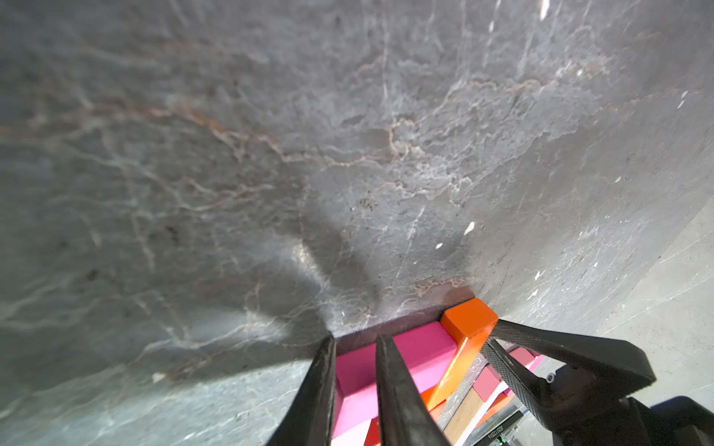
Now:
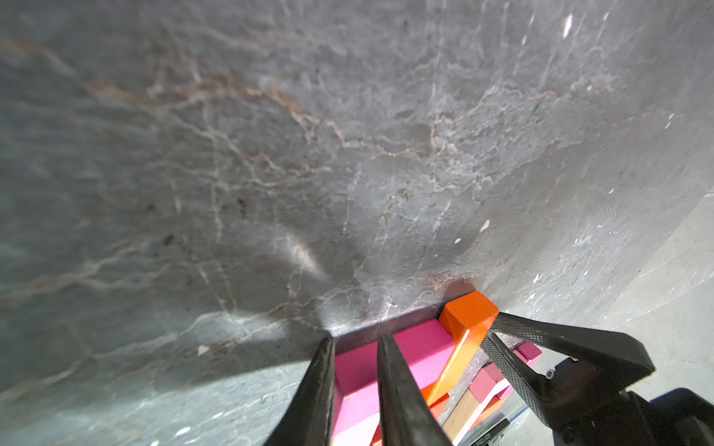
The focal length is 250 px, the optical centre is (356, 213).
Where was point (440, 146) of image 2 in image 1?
[403, 151]
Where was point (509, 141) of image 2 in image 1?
[487, 138]
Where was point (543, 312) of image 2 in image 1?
[550, 306]
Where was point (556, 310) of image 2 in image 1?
[564, 303]
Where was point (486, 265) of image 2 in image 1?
[476, 267]
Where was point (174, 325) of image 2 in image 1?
[119, 356]
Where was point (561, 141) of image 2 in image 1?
[551, 132]
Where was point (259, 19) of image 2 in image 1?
[150, 32]
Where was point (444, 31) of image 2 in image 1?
[388, 24]
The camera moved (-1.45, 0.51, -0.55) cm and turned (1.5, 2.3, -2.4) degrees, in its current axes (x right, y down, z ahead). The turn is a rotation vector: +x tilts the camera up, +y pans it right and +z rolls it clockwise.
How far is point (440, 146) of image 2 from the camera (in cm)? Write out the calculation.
In image 1: (403, 151)
Lens distortion: small
With the camera's turn undone = (403, 151) rotated by (-1.5, -2.3, 2.4) degrees = (395, 160)
Parallax in x = 395 - 440 = -45 px
Pixels from centre = 395 - 356 = 39 px
Depth = (focal length · move right - pixels from centre · move ahead) / parallax = (250 · (-1.45) - 39 · (-0.55)) / (-45) = (-362.5 - (-21.45)) / (-45) = -341.05 / (-45) = 7.6 cm
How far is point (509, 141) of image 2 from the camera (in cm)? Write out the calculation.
In image 1: (487, 138)
Lens distortion: small
With the camera's turn undone = (487, 138) rotated by (-1.5, -2.3, 2.4) degrees = (476, 152)
Parallax in x = 476 - 509 = -33 px
Pixels from centre = 476 - 356 = 120 px
Depth = (focal length · move right - pixels from centre · move ahead) / parallax = (250 · (-1.45) - 120 · (-0.55)) / (-33) = (-362.5 - (-66)) / (-33) = -296.5 / (-33) = 9.0 cm
